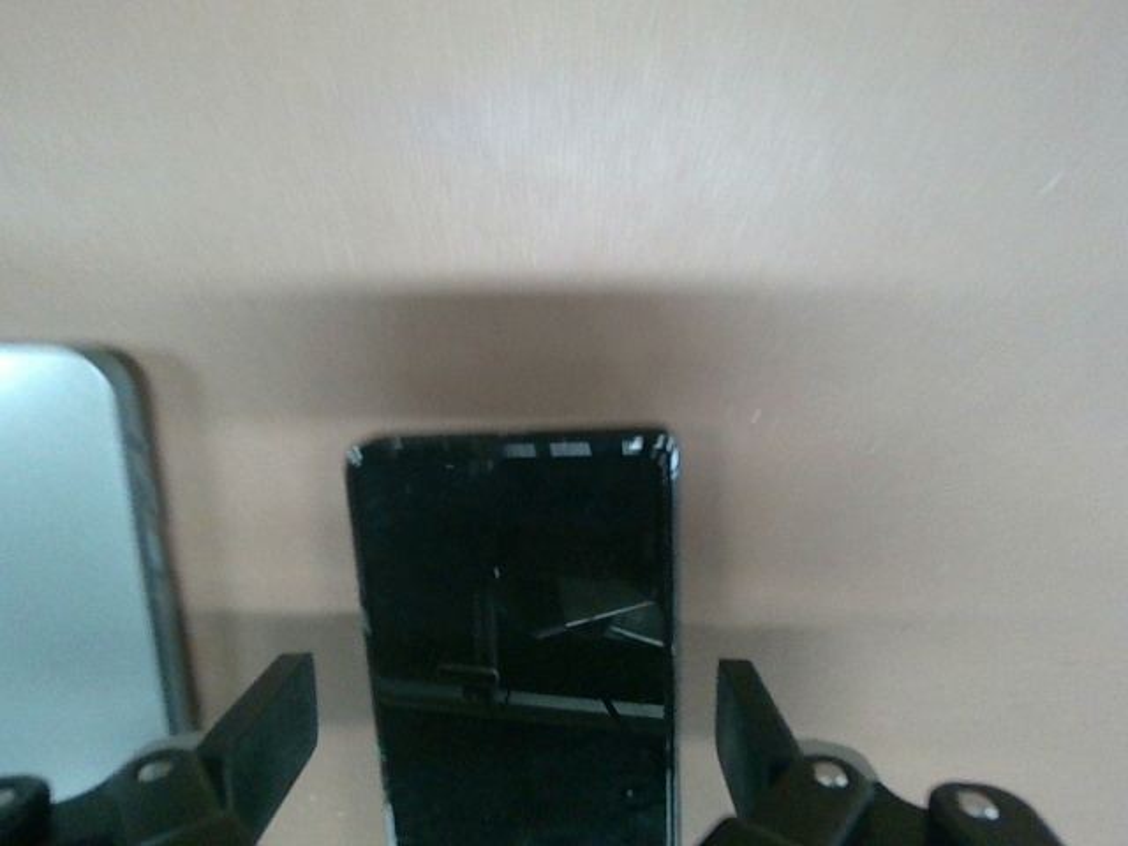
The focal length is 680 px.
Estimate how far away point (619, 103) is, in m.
0.132
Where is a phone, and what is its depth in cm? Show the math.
Location: (515, 617)
Edge pixels: (365, 636), (677, 636)
Apparent size = 677 - 365 = 312 px
Physical size ≈ 6.9 cm
Depth = focal length × physical size / apparent size = 680 × 6.9 / 312 = 15.0 cm
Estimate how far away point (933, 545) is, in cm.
15.0
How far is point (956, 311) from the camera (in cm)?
13.8
